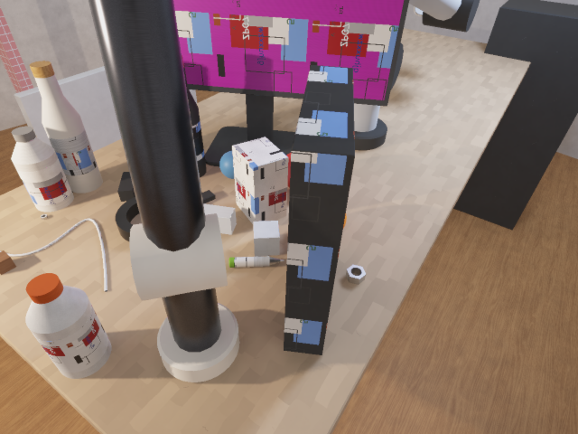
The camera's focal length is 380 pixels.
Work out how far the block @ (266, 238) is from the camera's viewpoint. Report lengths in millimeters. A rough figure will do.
Approximately 588 millimetres
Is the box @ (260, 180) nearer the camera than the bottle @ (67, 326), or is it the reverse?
The bottle
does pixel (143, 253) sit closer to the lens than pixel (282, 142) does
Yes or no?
Yes
